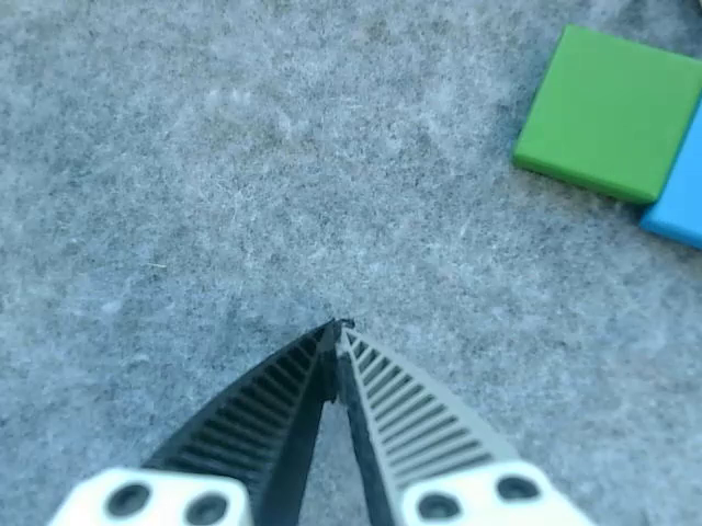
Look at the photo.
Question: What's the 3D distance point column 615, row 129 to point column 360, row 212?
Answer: 6.5 centimeters

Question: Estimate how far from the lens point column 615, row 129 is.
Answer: 11.8 centimeters

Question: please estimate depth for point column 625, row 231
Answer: 12.6 centimeters

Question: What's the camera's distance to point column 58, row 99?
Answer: 15.1 centimeters

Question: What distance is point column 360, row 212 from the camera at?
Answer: 13.5 centimeters

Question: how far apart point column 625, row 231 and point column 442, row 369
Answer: 5.8 centimeters

